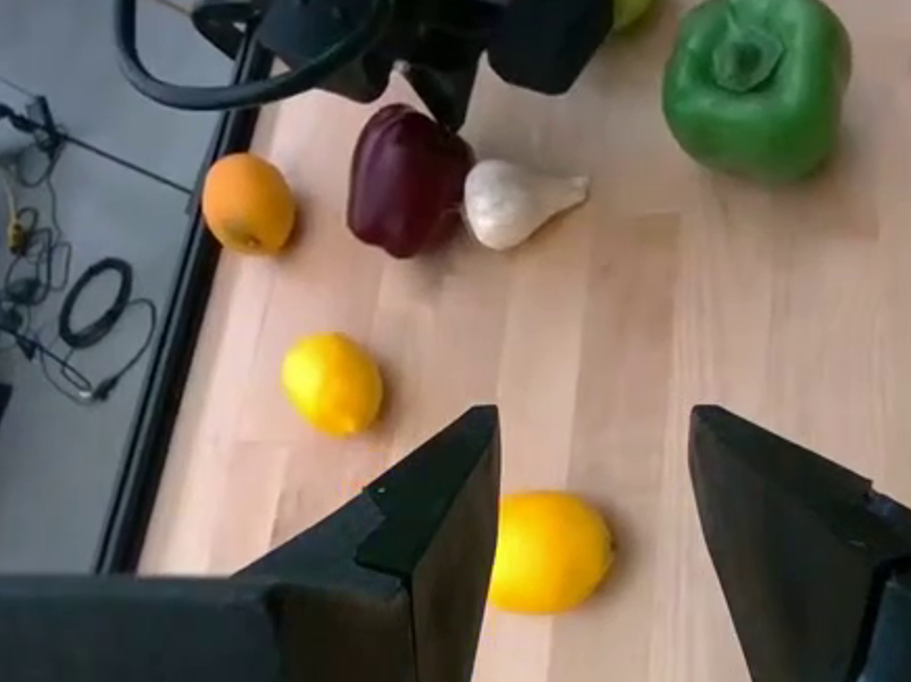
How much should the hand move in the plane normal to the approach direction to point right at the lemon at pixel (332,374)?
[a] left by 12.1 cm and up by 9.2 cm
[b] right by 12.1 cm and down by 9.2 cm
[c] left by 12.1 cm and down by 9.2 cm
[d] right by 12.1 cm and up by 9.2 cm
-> [c]
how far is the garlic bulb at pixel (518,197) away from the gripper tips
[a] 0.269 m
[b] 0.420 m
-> [a]
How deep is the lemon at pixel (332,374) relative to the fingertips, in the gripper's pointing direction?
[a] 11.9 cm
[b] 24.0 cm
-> [b]
